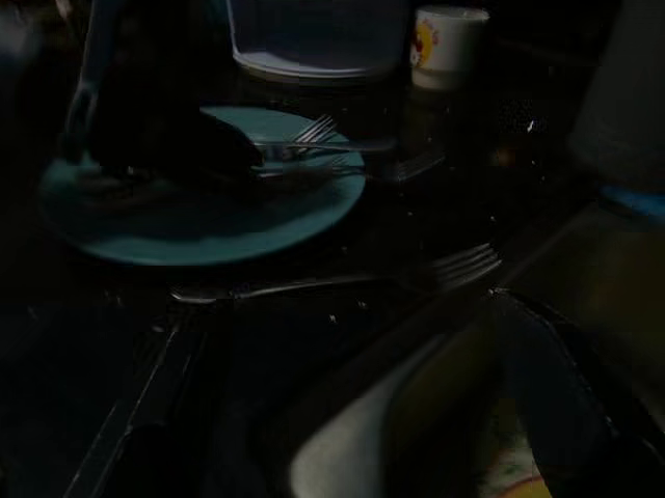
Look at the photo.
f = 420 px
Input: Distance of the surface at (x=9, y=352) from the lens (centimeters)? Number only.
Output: 19.1
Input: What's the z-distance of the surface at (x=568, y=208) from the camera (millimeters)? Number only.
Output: 340
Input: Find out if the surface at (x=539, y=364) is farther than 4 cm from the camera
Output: yes
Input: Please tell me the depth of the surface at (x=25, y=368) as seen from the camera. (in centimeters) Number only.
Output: 18.5
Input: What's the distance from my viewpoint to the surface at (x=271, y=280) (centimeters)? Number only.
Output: 23.0
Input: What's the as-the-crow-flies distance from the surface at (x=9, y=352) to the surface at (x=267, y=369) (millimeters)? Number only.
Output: 119
